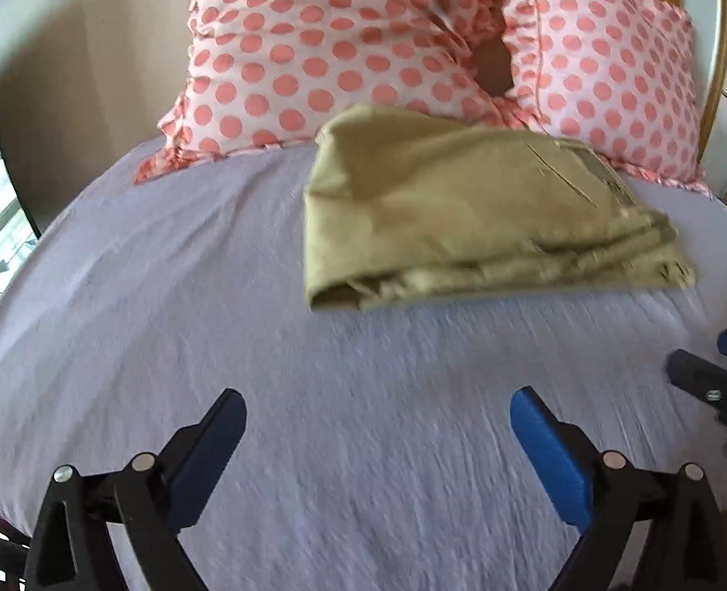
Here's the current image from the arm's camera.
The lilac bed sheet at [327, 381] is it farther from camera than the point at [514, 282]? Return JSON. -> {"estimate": false}
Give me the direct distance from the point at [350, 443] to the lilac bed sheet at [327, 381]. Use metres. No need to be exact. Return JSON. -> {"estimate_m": 0.03}
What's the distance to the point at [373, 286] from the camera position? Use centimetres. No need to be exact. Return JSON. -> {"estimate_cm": 17}
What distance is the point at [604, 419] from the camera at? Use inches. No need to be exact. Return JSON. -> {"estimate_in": 5}
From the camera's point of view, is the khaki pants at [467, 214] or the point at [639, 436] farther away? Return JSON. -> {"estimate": "khaki pants at [467, 214]"}
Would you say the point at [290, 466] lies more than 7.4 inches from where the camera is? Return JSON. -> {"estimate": false}
